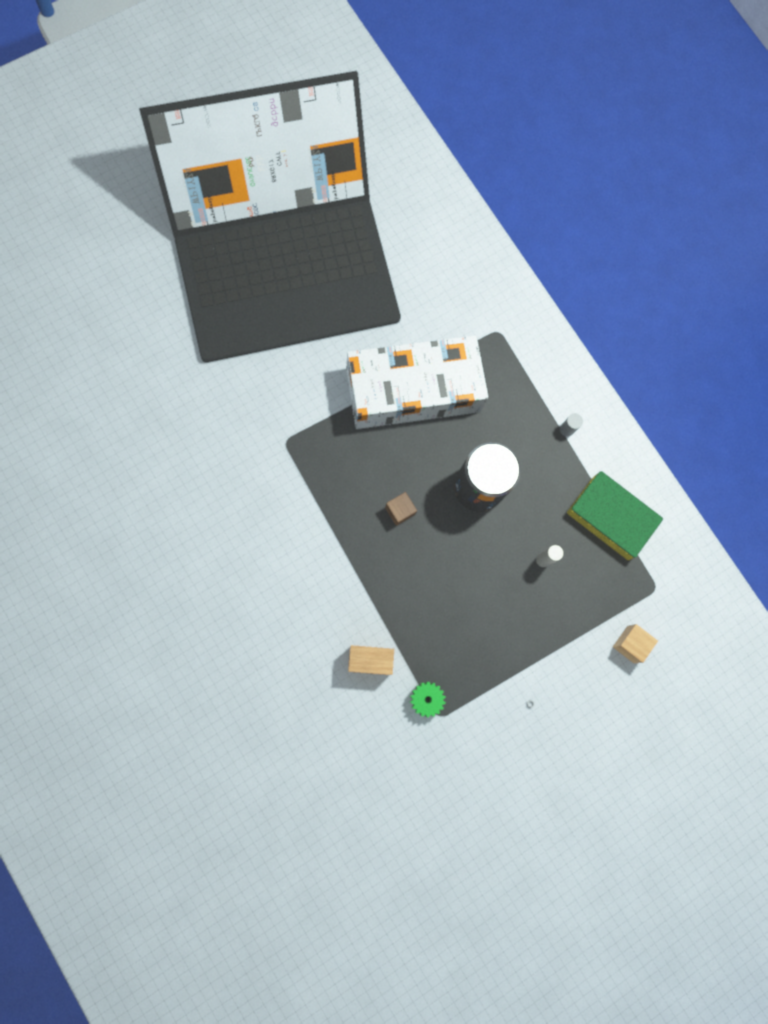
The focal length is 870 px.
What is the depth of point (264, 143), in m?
1.22
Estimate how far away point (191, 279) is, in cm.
127.5
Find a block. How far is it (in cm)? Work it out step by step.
Location: (371, 660)
Edge pixels: (349, 658), (393, 662)
Apparent size = √((393 − 349)² + (662 − 658)²) = 44 px
Real size ≈ 5.8 cm
Distance = focal length × real size ÷ apparent size = 870 × 5.8 ÷ 44 = 114.7 cm
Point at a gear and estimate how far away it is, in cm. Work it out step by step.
Location: (433, 702)
Edge pixels: (427, 682), (427, 717)
Apparent size = 717 − 682 = 35 px
Real size ≈ 4.6 cm
Distance = focal length × real size ÷ apparent size = 870 × 4.6 ÷ 35 = 114.3 cm
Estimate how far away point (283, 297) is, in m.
1.28
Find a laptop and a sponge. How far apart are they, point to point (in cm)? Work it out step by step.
Laptop: pixel (272, 214), depth ≈ 129.9 cm
Sponge: pixel (615, 515), depth ≈ 123.0 cm
Offset across the image ≈ 66.8 cm
Depth offset = 129.9 − 123.0 = 6.9 cm
Straight-line distance = √(offset across the image² + depth offset²) = √(66.8² + 6.9²) = 67.2 cm
